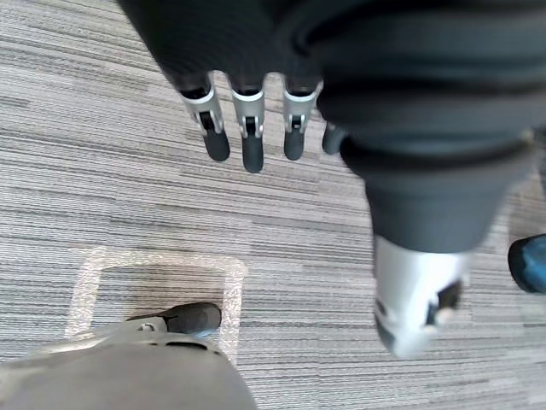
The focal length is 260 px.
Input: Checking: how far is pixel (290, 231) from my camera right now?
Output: About 62.2 cm
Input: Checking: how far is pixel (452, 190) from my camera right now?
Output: About 5.1 cm
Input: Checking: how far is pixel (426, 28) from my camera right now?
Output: About 4.0 cm
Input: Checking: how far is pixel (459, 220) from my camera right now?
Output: About 5.5 cm
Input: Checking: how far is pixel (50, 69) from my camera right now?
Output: About 54.6 cm
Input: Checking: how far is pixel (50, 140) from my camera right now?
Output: About 52.4 cm
